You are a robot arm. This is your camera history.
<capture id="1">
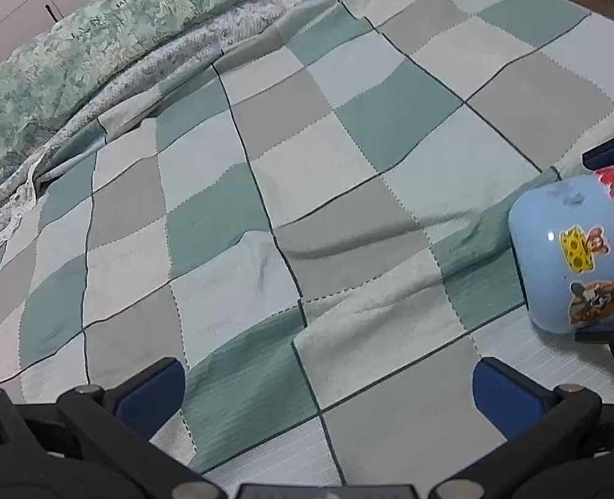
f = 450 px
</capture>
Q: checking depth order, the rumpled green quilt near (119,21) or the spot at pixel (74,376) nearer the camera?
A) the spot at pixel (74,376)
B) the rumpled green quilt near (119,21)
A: A
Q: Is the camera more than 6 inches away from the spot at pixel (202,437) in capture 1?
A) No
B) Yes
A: B
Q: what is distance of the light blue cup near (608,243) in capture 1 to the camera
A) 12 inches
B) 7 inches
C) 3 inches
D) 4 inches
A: B
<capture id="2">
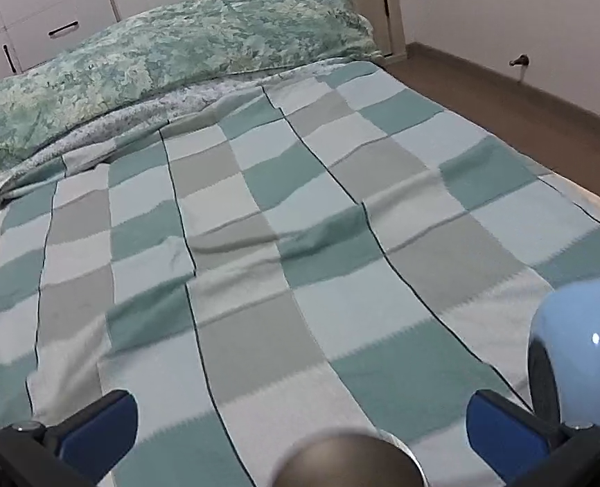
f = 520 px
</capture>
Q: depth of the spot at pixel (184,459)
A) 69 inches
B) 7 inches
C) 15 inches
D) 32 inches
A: C
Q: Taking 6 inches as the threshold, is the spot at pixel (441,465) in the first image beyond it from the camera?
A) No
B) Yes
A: B
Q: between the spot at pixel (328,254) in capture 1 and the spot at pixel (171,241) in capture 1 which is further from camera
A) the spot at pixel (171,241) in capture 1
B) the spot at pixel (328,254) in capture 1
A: A
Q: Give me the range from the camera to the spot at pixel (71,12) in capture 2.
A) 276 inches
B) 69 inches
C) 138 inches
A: B
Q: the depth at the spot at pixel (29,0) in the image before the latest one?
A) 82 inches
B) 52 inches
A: B
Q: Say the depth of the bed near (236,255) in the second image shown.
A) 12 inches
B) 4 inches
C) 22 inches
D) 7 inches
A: C
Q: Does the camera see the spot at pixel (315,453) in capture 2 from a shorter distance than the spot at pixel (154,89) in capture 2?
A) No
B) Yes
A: B
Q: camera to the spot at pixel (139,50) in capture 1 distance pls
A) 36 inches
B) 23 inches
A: B
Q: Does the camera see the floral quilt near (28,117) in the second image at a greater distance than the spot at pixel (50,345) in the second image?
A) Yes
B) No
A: A
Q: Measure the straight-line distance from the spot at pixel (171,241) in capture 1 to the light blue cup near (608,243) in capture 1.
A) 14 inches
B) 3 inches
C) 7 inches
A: A
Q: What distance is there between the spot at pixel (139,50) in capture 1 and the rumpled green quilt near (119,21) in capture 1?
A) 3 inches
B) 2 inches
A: A
